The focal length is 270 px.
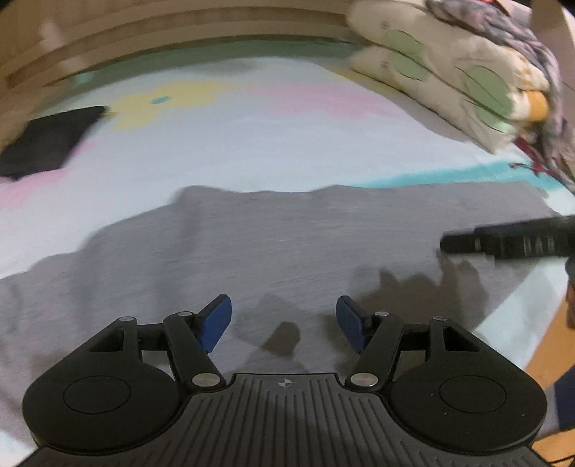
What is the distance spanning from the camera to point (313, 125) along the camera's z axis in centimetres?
42.1

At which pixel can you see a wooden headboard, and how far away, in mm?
[179,32], 782 mm

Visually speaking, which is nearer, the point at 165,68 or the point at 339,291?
the point at 339,291

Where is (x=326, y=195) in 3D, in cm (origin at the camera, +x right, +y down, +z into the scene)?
(5.0, -5.3, 29.5)

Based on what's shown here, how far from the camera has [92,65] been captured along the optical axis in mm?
726

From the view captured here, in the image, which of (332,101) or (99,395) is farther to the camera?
(332,101)

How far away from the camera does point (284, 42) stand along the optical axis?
3.008ft

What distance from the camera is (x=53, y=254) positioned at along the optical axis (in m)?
0.232

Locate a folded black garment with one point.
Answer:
(47, 140)

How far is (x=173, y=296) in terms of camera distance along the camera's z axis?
0.212m

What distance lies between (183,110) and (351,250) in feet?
1.422

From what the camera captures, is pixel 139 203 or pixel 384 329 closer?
pixel 384 329

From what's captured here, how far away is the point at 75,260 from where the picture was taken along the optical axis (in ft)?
0.744

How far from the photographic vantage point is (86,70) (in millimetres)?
733

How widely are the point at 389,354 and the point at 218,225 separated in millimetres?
220

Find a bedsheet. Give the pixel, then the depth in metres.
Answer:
(251, 151), 0.359 metres

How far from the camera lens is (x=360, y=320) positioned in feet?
0.350

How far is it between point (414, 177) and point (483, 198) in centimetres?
12.3

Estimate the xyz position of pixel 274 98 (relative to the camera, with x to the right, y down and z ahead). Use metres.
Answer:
(-0.016, -0.298, 0.499)

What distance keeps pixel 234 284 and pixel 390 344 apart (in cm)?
16.2
